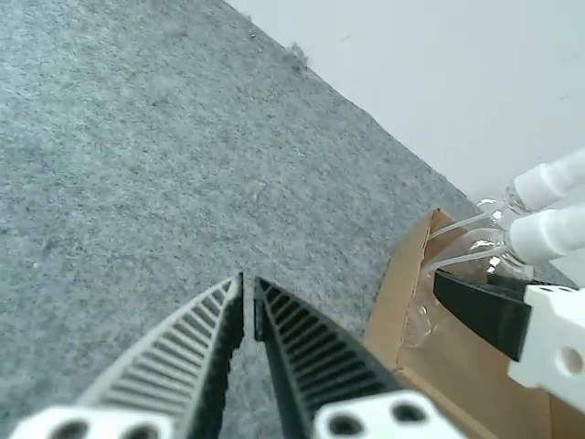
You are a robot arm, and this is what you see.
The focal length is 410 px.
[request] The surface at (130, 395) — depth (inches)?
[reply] The camera is 3.3 in from the surface at (130, 395).
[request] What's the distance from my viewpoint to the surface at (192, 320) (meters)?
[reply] Approximately 0.107 m.
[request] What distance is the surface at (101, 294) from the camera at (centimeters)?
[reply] Close to 21.4 cm.
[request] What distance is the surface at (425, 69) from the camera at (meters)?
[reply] Looks like 0.443 m.
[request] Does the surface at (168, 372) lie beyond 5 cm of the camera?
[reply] yes
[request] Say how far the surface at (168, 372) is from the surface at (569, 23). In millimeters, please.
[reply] About 433 mm, straight-line.
